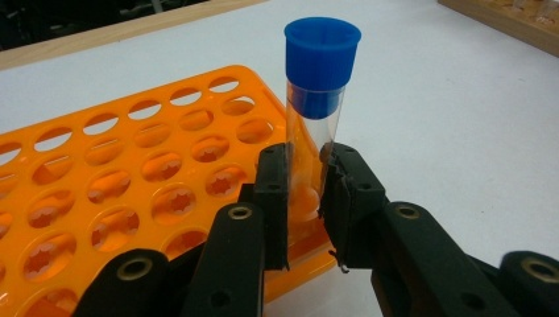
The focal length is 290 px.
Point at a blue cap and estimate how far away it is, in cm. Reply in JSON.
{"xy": [323, 37], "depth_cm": 5.5}
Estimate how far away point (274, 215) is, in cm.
7.8
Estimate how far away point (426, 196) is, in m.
0.17
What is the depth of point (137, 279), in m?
0.06
